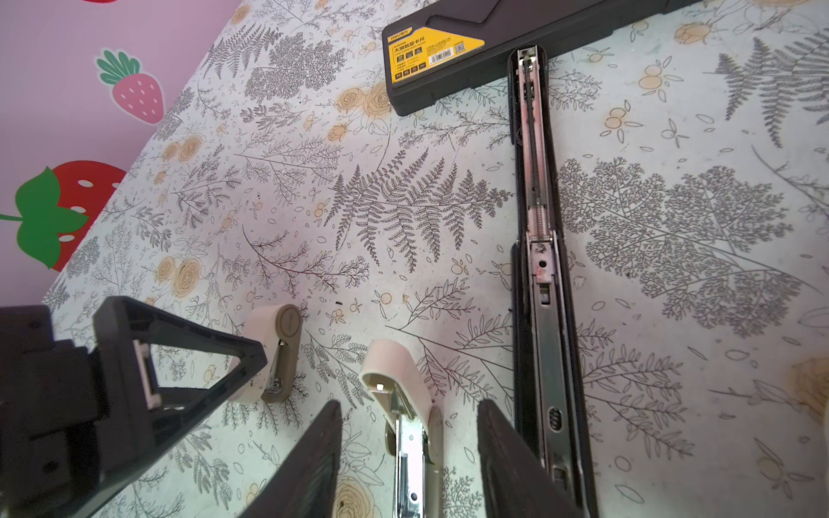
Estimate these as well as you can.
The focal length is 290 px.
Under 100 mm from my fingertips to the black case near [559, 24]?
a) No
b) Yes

a)

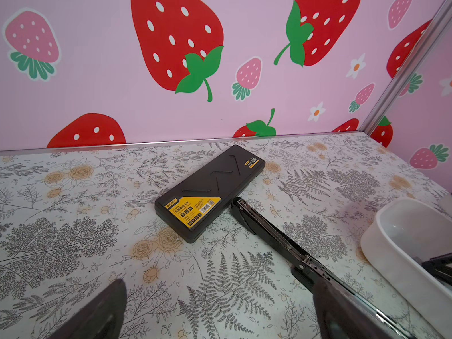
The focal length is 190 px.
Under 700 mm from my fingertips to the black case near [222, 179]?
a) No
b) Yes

b)

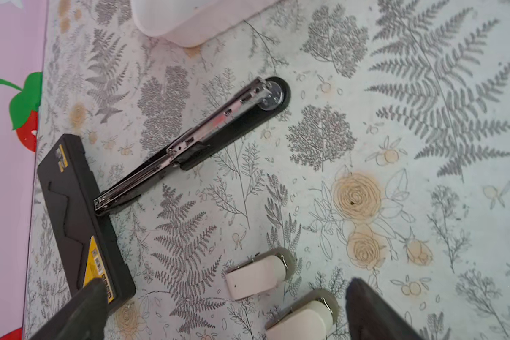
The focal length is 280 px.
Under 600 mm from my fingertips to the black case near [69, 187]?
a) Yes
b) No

a)

